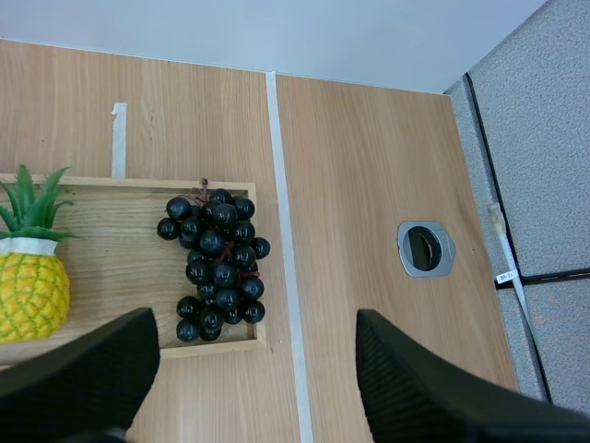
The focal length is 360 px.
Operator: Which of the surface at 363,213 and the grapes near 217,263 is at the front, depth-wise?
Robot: The grapes near 217,263 is nearer the lens.
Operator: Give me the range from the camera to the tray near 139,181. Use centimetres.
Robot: 33.0 cm or so.
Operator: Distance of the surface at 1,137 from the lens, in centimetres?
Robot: Around 32.5 cm.
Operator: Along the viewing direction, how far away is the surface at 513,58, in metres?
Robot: Close to 0.415 m.
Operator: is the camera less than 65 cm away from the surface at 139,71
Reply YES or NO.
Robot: YES.
